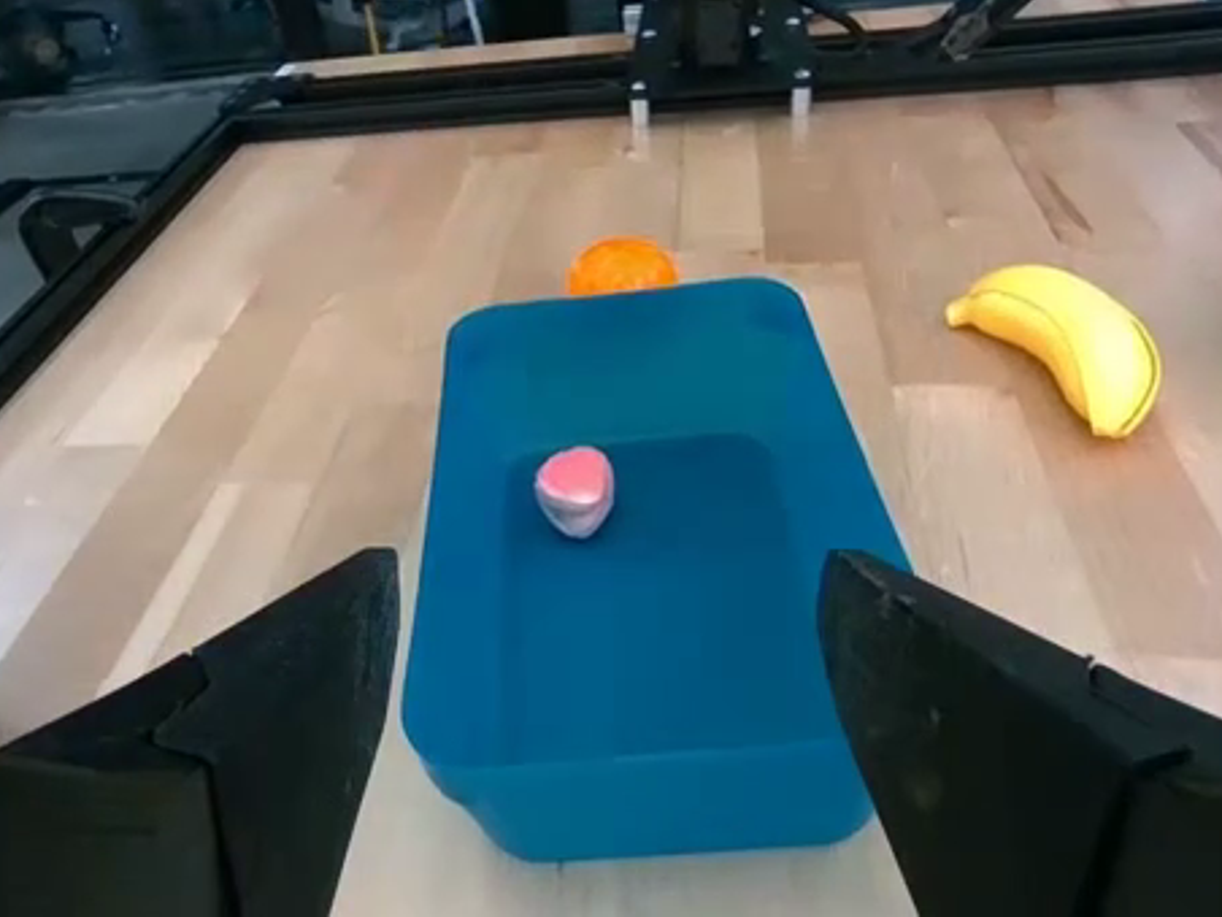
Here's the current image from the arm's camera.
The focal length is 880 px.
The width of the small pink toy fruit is 1 inch.
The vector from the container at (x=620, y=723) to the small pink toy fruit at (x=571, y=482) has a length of 3 inches.
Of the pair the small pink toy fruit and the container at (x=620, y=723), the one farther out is the small pink toy fruit.
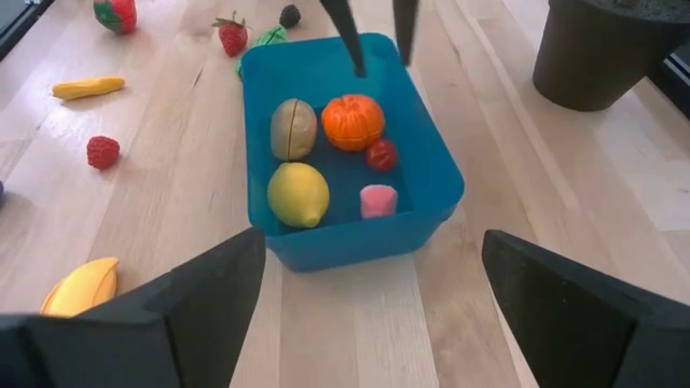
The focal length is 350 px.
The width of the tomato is 1 inch.
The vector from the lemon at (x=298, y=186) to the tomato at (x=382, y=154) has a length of 3 inches.
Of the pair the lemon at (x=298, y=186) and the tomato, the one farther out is the tomato.
